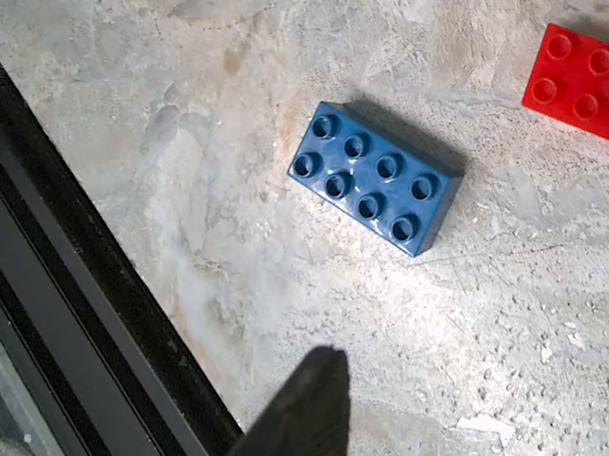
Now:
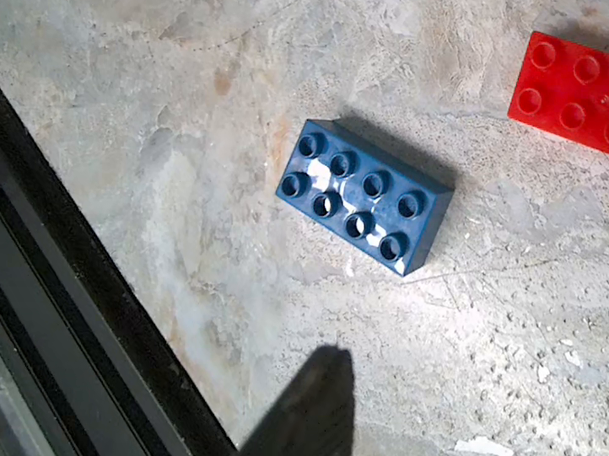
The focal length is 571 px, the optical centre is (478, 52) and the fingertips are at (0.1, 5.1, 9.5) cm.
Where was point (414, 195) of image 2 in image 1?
[427, 178]
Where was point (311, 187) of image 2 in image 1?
[323, 168]
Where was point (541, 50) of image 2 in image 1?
[556, 42]
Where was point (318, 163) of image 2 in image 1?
[331, 144]
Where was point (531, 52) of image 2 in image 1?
[547, 44]
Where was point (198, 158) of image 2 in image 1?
[205, 136]
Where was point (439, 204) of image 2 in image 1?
[450, 188]
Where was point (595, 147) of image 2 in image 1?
[606, 137]
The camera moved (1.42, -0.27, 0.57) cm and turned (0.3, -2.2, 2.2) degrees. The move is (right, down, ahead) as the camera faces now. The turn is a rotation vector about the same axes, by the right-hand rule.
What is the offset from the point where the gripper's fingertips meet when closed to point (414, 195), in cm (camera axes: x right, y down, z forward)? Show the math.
In image 1: (427, 178)
Lens distortion: small
With the camera's turn undone = (427, 178) rotated by (-0.3, 2.2, -2.2) degrees = (454, 182)
Parallax in x = 454 - 414 = 40 px
Pixels from centre = 454 - 478 = -24 px
Depth = (focal length * move right - pixels from centre * move ahead) / parallax = (571 * 1.42 - (-24) * 0.57) / 40 = (810.82 - (-13.68)) / 40 = 824.5 / 40 = 20.6 cm
Right of the camera: about -2.3 cm
Down from the camera: about 4.8 cm
From the fingertips = (right, down, depth) - fingertips = (-2.3, 4.8, 20.6) - (0.1, 5.1, 9.5) = (-2.4, -0.3, 11.1) cm
Between the fingers? no
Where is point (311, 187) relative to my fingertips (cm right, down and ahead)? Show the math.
In image 1: (323, 168)
Lens distortion: small
With the camera's turn undone = (323, 168) rotated by (-0.3, 2.2, -2.2) degrees = (351, 175)
Parallax in x = 351 - 311 = 40 px
Pixels from centre = 351 - 478 = -127 px
Depth = (focal length * move right - pixels from centre * move ahead) / parallax = (571 * 1.42 - (-127) * 0.57) / 40 = (810.82 - (-72.39)) / 40 = 883.21 / 40 = 22.1 cm
Right of the camera: about -6.5 cm
Down from the camera: about 4.9 cm
From the fingertips = (right, down, depth) - fingertips = (-6.5, 4.9, 22.1) - (0.1, 5.1, 9.5) = (-6.6, -0.2, 12.6) cm
Between the fingers? no
